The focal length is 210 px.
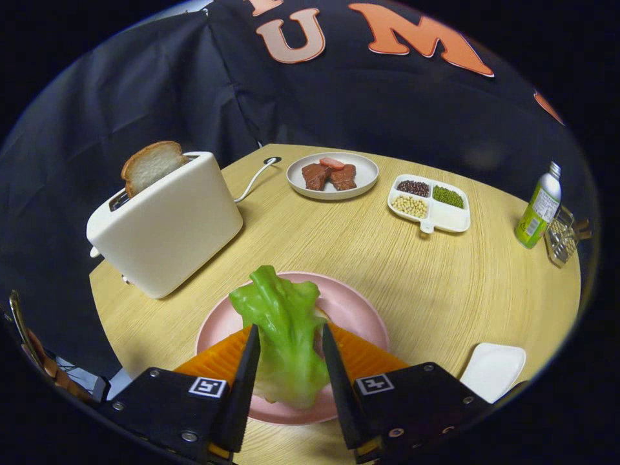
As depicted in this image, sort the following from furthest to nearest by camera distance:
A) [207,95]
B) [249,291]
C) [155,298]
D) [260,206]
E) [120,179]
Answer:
1. [207,95]
2. [120,179]
3. [260,206]
4. [155,298]
5. [249,291]

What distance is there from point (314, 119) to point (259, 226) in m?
0.685

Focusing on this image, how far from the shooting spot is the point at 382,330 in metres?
0.182

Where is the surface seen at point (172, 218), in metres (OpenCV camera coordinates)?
(-0.171, -0.022, 0.226)

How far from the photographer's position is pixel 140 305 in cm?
25.5

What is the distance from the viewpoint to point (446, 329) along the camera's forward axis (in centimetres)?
19.2

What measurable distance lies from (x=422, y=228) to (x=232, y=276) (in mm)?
300

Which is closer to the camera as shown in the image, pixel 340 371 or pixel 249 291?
pixel 340 371

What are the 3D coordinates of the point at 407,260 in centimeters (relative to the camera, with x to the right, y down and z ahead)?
(14.2, 4.5, 28.2)

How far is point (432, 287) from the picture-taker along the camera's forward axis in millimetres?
242

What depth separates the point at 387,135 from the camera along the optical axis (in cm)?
62.3

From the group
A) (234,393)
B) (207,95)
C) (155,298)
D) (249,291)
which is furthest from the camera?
(207,95)

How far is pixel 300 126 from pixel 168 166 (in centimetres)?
80.7

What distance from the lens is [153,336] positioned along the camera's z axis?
8.36 inches

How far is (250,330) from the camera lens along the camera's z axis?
12.5 cm

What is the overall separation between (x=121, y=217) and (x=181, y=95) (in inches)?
36.85

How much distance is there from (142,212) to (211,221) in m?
0.111

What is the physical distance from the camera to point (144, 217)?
0.191 m

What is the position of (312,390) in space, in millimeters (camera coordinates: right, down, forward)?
(5, 128, 110)

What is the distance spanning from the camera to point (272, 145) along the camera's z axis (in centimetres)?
76.2

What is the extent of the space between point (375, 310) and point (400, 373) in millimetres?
138

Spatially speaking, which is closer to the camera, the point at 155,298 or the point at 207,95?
the point at 155,298
